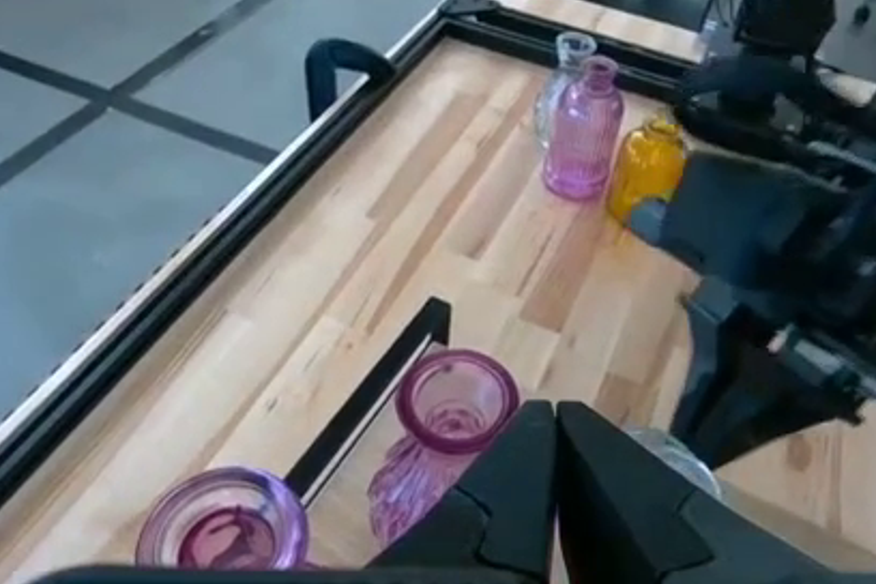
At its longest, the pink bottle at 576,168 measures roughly 132 mm.
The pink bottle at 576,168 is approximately 59 mm in width.
